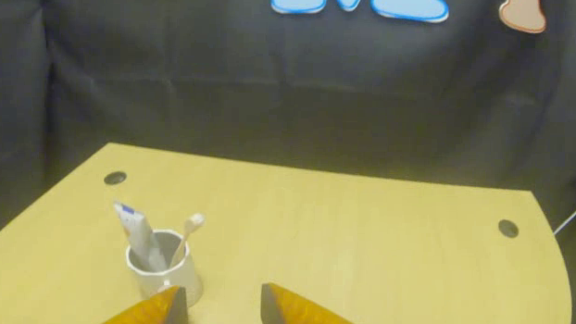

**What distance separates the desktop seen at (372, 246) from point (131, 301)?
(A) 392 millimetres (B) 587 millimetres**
A

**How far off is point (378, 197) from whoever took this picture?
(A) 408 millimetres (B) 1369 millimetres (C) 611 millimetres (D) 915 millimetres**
C

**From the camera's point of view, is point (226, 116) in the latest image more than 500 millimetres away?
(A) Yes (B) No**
A

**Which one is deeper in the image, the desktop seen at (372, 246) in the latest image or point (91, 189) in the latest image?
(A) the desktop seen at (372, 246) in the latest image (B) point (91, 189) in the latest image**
B

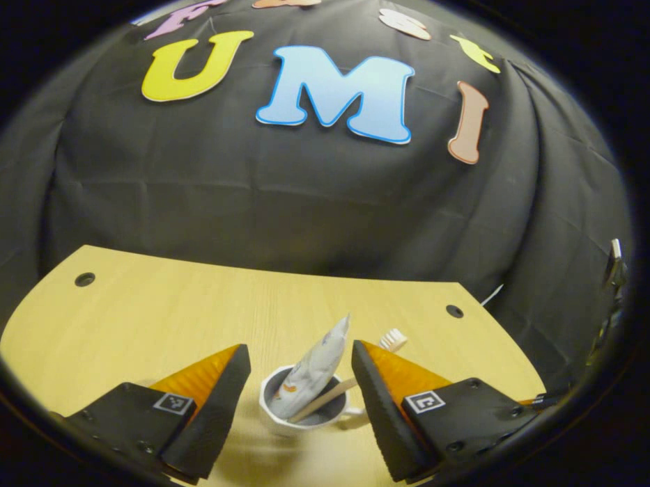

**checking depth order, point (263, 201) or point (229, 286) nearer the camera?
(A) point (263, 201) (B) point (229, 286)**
B

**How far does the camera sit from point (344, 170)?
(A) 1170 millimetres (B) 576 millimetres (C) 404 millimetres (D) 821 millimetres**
B

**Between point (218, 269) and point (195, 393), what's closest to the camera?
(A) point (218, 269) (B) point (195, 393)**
B

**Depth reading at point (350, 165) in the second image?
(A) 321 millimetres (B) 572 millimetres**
B

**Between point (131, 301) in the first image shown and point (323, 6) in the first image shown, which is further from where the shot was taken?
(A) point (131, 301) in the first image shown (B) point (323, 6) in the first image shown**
B

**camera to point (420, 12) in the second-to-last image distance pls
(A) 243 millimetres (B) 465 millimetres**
B

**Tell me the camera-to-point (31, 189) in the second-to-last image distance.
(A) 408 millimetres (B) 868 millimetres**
B

